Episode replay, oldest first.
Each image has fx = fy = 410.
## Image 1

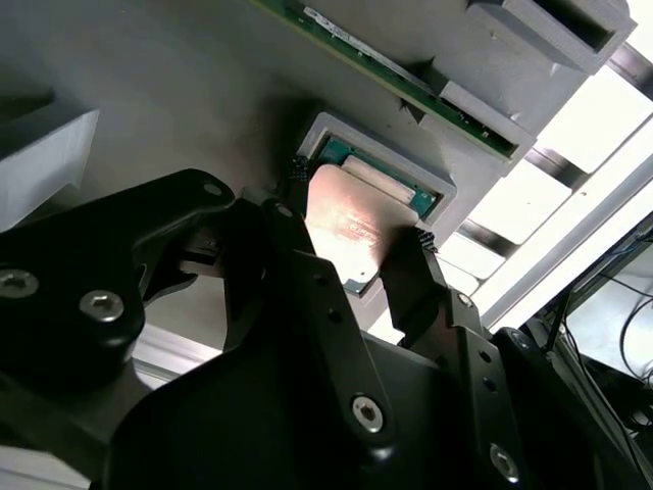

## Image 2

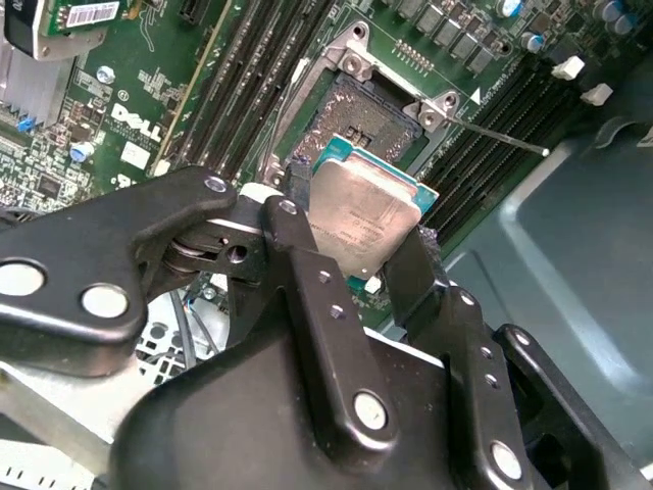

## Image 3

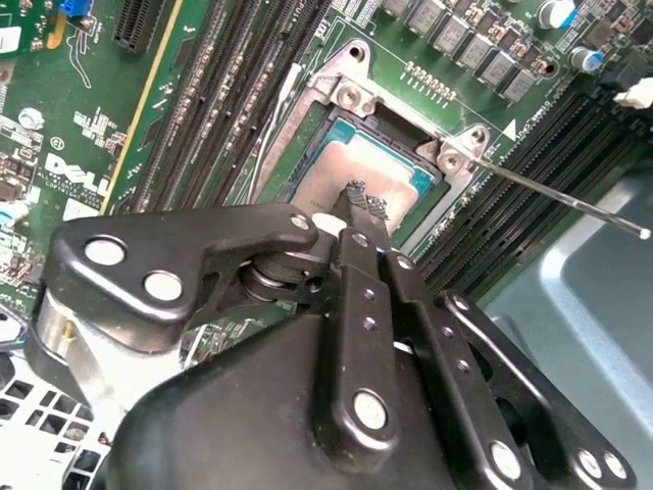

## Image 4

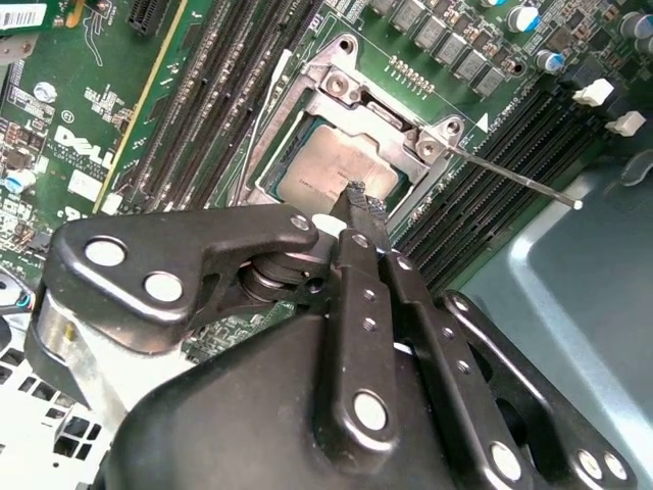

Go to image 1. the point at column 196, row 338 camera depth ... 20.5 centimeters.
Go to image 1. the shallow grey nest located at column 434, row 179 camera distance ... 14.4 centimeters.
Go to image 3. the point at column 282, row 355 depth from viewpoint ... 7.1 centimeters.
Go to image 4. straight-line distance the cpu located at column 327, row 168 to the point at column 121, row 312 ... 12.2 centimeters.
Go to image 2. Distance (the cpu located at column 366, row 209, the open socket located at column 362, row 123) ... 7.9 centimeters.
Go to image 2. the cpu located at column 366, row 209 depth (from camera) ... 14.4 centimeters.
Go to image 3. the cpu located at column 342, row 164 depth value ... 15.3 centimeters.
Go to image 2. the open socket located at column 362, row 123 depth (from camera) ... 20.5 centimeters.
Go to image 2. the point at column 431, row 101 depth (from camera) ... 19.9 centimeters.
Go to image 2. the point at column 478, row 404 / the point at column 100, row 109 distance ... 21.7 centimeters.
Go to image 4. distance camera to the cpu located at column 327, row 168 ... 17.4 centimeters.
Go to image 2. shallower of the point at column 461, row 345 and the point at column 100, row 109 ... The point at column 461, row 345.
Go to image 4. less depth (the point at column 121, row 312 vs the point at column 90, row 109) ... The point at column 121, row 312.
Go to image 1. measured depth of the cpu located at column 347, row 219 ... 14.6 centimeters.
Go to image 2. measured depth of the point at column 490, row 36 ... 18.5 centimeters.
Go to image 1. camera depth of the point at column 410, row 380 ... 8.2 centimeters.
